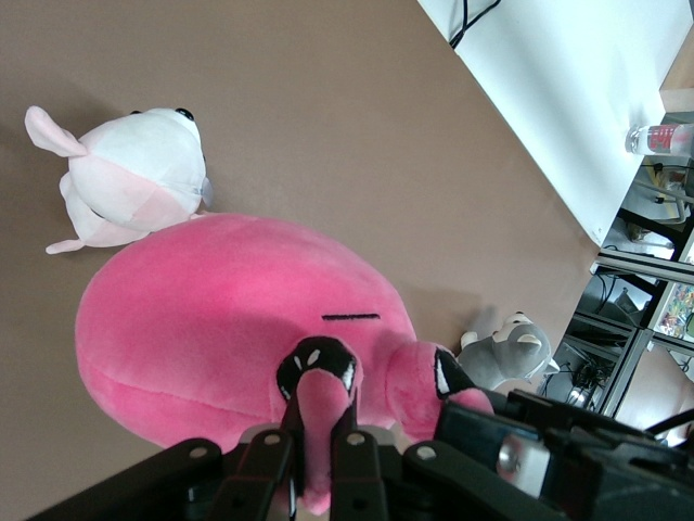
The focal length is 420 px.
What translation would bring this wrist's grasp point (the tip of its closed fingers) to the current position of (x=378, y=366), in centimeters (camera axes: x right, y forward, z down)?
(2.4, 3.6, -1.4)

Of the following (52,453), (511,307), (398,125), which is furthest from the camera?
(511,307)

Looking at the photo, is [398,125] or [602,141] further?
[602,141]

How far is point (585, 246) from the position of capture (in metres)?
1.08

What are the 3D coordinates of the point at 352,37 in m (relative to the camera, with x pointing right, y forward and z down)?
(0.004, 0.575, -0.313)

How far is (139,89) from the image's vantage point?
448 mm

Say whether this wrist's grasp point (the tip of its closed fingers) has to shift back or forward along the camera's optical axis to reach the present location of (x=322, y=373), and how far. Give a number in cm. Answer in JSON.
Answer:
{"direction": "back", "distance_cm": 2.1}

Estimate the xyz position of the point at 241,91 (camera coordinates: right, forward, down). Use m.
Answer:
(-0.133, 0.508, -0.211)

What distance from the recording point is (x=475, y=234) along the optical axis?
82.0 centimetres

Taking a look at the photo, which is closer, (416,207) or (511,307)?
(416,207)

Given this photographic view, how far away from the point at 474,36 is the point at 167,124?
566 millimetres

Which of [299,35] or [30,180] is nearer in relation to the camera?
[30,180]

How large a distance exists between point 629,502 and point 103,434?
54.8cm

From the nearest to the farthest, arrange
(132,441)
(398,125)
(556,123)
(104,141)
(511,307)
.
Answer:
(104,141), (132,441), (398,125), (556,123), (511,307)

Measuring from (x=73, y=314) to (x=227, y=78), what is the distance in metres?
0.32

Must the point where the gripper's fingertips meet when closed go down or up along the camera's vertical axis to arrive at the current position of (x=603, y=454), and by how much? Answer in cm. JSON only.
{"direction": "down", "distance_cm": 1.9}

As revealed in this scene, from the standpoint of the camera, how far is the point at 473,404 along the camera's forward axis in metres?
0.20

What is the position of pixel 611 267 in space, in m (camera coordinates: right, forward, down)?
(0.685, 1.095, 0.006)

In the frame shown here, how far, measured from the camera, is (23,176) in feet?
1.35

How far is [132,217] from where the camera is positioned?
0.34 m

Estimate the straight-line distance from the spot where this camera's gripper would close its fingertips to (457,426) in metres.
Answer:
0.06

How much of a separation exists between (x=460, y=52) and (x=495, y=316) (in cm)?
53.6

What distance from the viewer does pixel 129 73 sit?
43.9 cm

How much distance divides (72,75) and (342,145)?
12.87 inches

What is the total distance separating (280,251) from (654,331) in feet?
5.70

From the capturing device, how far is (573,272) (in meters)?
1.08

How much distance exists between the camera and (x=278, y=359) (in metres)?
0.18
